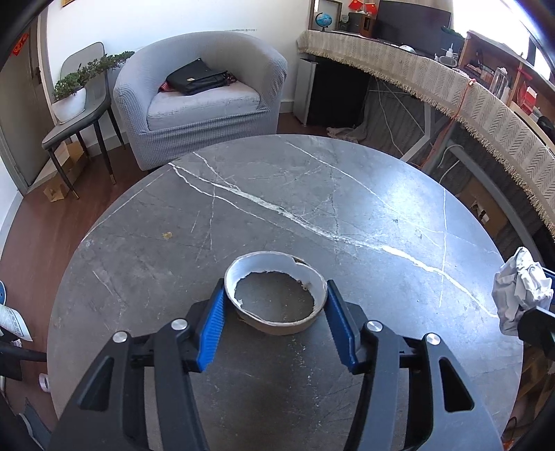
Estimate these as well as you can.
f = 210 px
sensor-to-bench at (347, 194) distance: 18.8 cm
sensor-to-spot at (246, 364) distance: 10.1 cm
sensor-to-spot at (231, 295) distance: 10.9 cm
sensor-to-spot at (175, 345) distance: 6.1 cm
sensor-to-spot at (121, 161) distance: 103.3 cm
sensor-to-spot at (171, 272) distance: 13.0 cm
